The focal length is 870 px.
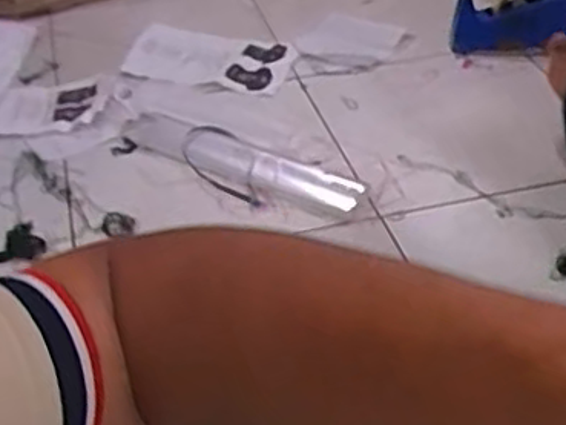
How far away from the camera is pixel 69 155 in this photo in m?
1.333

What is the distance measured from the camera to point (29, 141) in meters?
1.350

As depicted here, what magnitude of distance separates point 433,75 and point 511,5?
0.191m

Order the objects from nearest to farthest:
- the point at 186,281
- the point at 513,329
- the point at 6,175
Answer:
1. the point at 513,329
2. the point at 186,281
3. the point at 6,175

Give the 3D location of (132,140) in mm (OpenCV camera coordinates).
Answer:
(-230, -110, 1331)

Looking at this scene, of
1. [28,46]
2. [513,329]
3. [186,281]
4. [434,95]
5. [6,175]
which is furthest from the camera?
[28,46]

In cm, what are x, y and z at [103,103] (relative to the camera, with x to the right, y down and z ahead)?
(-28.4, -17.2, 136.9)

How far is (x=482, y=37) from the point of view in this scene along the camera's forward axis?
151.2 centimetres

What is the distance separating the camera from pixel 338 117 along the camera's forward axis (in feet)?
4.508

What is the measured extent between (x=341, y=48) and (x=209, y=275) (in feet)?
4.095

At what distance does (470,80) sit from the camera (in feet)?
4.674

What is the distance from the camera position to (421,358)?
0.229 metres

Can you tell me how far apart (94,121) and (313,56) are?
402 mm

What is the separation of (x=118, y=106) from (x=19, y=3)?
0.439 m

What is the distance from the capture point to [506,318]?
21.7cm

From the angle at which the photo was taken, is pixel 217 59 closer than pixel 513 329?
No

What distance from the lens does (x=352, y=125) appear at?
1361mm

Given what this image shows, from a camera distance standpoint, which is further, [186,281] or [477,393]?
[186,281]

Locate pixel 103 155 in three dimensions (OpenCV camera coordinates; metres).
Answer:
(-0.275, -0.087, 1.331)

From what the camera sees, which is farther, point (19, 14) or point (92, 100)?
point (19, 14)

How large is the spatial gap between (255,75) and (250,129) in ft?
0.524

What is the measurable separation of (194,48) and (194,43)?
0.078ft

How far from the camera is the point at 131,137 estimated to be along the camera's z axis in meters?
1.333
